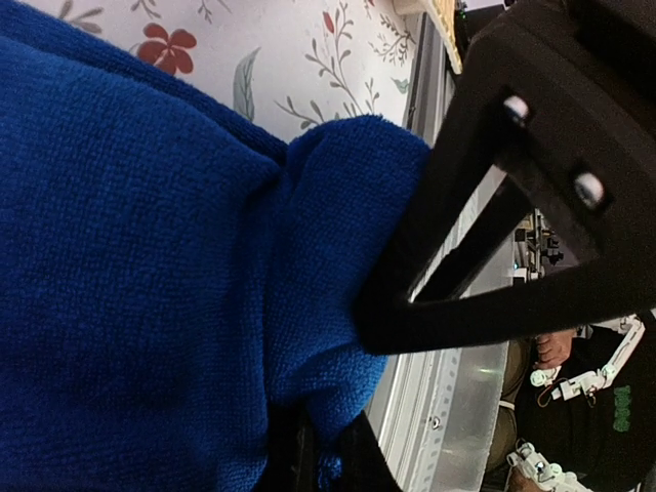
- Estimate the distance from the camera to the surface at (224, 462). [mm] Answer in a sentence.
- I'd say 72mm.
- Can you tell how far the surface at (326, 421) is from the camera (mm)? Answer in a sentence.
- The depth is 77mm.
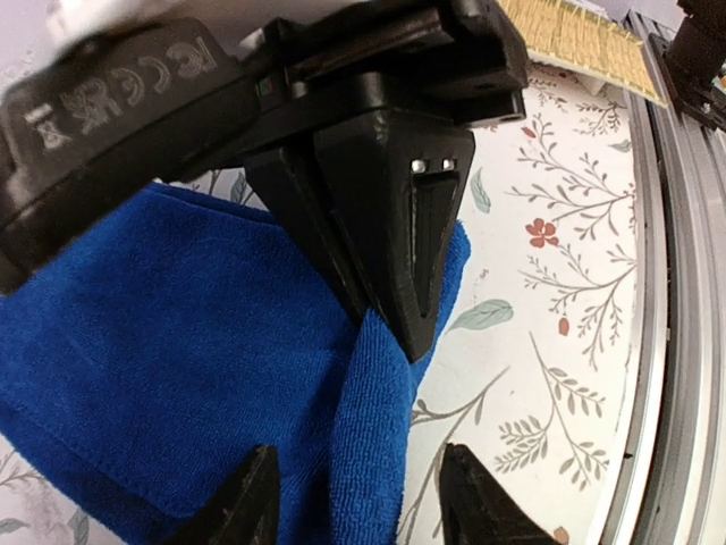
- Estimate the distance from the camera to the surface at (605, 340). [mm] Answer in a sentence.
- I'd say 147mm.
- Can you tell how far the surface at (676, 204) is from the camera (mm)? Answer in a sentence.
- The depth is 195mm.
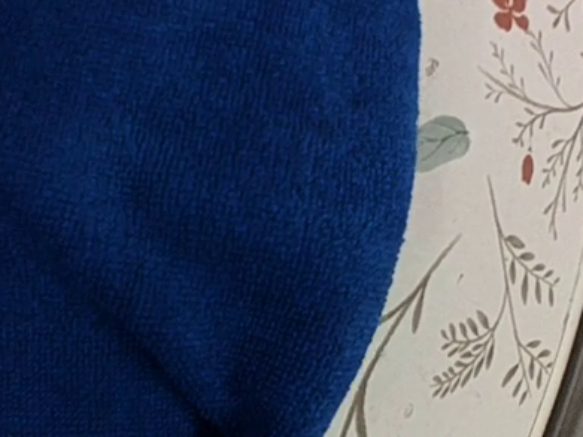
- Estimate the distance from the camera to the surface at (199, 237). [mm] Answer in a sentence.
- I'd say 82mm.
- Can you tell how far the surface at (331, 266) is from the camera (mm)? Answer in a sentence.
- The depth is 86mm.
